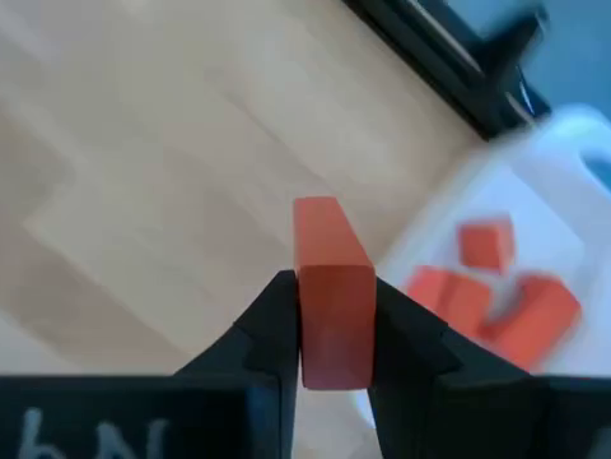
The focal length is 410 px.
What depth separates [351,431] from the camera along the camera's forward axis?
29.2cm

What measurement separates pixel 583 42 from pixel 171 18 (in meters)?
0.308

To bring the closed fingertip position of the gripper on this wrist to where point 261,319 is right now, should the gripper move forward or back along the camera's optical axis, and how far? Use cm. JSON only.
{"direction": "back", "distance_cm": 3.1}

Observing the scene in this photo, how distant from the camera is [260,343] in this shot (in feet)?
0.227

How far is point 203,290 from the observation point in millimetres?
270

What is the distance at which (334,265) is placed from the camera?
0.087 meters

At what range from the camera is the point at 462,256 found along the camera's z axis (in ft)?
0.978

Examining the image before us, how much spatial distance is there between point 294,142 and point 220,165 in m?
0.053

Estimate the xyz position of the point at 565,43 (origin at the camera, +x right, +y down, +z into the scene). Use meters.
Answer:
(0.197, -0.141, 0.323)

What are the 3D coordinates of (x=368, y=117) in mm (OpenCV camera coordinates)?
(44, -78, 294)

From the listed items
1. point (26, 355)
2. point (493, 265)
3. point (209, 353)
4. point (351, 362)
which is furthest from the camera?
point (493, 265)

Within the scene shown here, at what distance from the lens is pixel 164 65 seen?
0.866 feet

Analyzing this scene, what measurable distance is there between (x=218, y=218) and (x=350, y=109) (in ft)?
0.391

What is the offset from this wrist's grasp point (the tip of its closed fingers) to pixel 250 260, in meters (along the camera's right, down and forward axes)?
(-0.041, 0.003, 0.167)

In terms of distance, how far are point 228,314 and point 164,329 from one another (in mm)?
42

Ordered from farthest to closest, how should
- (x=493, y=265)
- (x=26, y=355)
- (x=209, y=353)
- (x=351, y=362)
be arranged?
(x=493, y=265) > (x=26, y=355) > (x=351, y=362) > (x=209, y=353)

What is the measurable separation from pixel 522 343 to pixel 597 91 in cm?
20.4

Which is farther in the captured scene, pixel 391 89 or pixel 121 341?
pixel 391 89

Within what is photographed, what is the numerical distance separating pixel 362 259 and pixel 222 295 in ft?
0.650

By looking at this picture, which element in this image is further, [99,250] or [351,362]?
[99,250]

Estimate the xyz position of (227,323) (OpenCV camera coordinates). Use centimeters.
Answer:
(-5.2, 6.2, 27.4)

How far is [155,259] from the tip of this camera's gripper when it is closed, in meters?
0.184

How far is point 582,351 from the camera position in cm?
31.2

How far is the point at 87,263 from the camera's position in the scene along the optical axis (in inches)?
10.00

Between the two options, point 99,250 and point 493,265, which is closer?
point 99,250

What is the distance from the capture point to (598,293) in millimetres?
313

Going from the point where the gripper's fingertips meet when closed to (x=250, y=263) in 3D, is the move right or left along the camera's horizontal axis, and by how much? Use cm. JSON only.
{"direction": "left", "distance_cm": 4.1}
